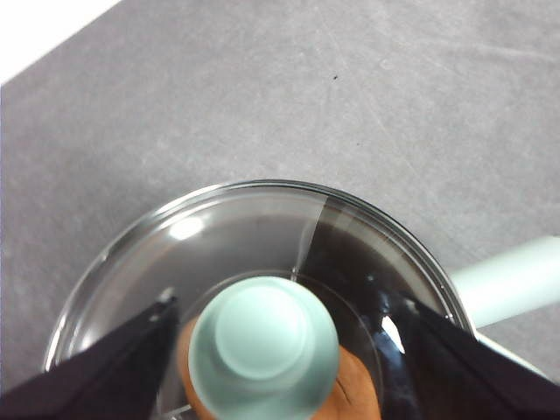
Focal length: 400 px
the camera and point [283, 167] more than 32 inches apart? No.
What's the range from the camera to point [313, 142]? That's 15.0 inches.
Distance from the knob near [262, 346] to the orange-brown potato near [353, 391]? Close to 2.3 inches.
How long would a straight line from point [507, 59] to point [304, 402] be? Just about 17.8 inches.
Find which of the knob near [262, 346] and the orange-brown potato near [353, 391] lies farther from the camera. The orange-brown potato lies farther out.
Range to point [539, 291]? 7.3 inches from the camera.
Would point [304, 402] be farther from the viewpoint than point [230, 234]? No.
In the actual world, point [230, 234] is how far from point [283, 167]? Approximately 7.2 inches.
